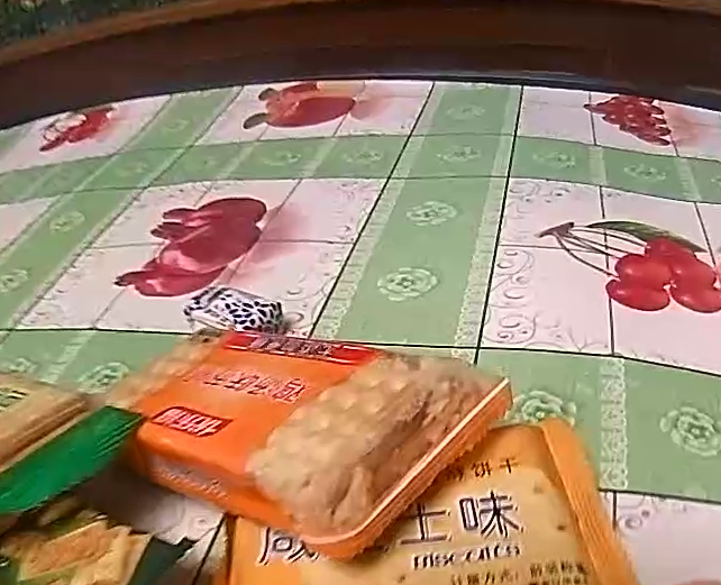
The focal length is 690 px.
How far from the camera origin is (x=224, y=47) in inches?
45.25

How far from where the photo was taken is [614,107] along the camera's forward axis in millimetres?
431

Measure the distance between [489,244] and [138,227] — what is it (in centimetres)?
17.6

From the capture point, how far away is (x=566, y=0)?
1.00 metres

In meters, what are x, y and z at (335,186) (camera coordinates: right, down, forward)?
(-0.013, -0.054, 0.352)

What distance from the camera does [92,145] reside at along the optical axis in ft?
1.57

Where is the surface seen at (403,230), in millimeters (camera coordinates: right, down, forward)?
(19, -28, 306)

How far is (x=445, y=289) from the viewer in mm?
264

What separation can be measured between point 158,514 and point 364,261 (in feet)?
0.47

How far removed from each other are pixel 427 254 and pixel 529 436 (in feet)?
0.41

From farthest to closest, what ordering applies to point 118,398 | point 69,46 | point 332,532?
point 69,46
point 118,398
point 332,532

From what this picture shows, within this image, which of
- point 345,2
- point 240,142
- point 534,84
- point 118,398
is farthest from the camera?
point 345,2

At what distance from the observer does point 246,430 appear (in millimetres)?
154

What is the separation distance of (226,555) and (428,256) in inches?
6.47

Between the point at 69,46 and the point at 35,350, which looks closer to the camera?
the point at 35,350

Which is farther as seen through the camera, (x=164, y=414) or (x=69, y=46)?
(x=69, y=46)

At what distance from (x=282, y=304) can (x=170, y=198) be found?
139 millimetres

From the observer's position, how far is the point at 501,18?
103.7cm

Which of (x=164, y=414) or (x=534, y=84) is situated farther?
(x=534, y=84)

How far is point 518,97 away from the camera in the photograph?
0.44 meters

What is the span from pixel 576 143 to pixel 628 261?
0.13 metres

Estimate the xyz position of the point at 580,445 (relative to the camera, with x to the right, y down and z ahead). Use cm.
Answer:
(6.4, 4.2, 19.0)

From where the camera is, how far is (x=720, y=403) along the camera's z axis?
200 mm
